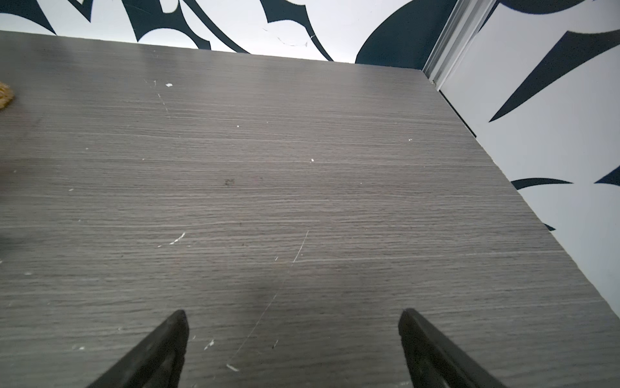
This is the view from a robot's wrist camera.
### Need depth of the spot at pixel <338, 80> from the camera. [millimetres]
~345 millimetres

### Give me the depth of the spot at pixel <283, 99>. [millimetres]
~294 millimetres

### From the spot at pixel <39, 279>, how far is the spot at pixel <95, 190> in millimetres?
~69 millimetres

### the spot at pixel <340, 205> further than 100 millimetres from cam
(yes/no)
yes

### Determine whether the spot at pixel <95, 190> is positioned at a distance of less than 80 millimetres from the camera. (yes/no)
no

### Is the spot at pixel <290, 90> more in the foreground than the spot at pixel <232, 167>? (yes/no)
no

